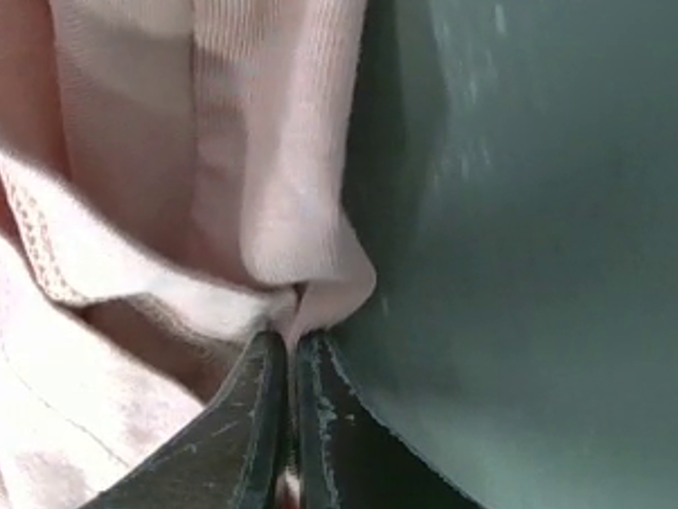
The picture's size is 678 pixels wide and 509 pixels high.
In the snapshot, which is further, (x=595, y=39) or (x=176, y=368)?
(x=176, y=368)

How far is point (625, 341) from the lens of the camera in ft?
0.378

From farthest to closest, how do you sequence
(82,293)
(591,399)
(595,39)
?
1. (82,293)
2. (591,399)
3. (595,39)

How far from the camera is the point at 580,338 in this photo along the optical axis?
0.119m

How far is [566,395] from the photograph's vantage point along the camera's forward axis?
12.5 centimetres

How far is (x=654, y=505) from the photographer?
0.125m

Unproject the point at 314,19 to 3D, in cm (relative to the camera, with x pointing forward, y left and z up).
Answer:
(11.3, 0.3, 3.1)

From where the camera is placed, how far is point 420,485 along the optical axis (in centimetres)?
8.5

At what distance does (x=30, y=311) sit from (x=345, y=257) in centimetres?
6.4

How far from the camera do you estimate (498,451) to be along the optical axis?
0.137 meters

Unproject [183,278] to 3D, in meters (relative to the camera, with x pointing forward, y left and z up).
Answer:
(0.132, 0.023, -0.003)

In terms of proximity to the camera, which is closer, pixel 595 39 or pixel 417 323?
pixel 595 39

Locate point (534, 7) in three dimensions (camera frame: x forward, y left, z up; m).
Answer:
(0.101, -0.022, 0.028)

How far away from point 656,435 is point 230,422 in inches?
2.29

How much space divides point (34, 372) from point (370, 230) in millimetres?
74

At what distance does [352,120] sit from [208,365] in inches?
2.01

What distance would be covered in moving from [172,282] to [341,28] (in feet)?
0.155

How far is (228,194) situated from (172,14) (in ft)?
0.091

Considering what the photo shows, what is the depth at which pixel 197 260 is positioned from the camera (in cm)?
14.2

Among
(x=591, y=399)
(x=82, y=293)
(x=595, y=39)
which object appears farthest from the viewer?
(x=82, y=293)

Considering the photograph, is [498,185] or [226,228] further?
[226,228]

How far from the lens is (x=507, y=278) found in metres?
0.121

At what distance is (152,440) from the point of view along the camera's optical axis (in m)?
0.154
